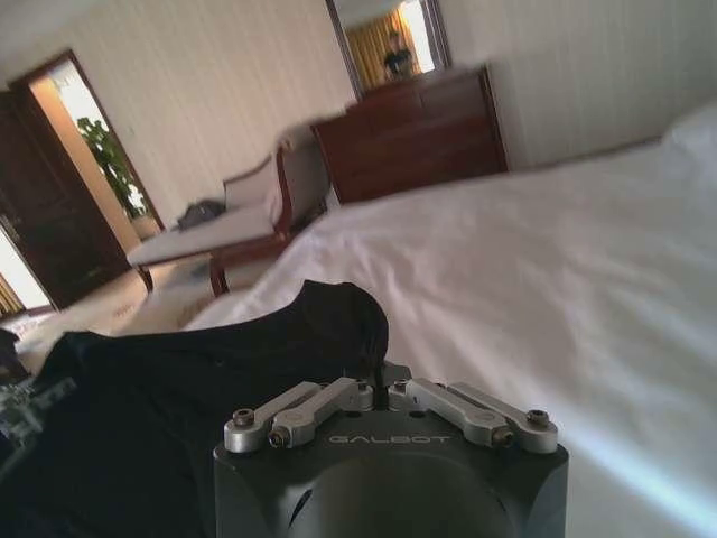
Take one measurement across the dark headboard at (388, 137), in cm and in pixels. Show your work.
True size ≈ 113.0 cm
Endpoints: (323, 151), (495, 116)
Size in the image = √((495 - 323)² + (151 - 116)²) = 176 px
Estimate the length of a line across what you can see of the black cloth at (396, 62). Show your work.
True size ≈ 18.3 cm
Endpoints: (384, 65), (411, 59)
Size in the image = √((411 - 384)² + (65 - 59)²) = 28 px
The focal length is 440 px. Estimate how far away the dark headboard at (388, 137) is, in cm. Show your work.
Distance = focal length · true size / size in the image = 440 · 113.0 / 176 = 282.5 cm
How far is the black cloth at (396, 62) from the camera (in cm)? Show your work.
Distance = focal length · true size / size in the image = 440 · 18.3 / 28 = 287.6 cm
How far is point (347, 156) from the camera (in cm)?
296.4
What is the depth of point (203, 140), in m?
3.80
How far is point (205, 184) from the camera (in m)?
4.01
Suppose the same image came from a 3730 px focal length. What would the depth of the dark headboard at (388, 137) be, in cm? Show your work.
Distance = focal length · true size / size in the image = 3730 · 113.0 / 176 = 2394.8 cm
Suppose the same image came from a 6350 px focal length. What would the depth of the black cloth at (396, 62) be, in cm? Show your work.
Distance = focal length · true size / size in the image = 6350 · 18.3 / 28 = 4150.2 cm
